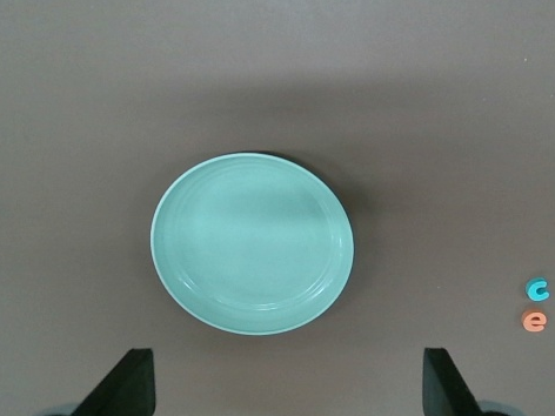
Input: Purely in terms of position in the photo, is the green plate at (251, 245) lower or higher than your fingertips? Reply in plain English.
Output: In the photo, the green plate at (251, 245) appears higher than the fingertips.
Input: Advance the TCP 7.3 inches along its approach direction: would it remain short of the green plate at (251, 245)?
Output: Yes.
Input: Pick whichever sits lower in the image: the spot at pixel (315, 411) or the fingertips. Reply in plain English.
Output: The spot at pixel (315, 411) is lower in the image.
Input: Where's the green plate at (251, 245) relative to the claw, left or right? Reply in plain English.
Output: That's left.
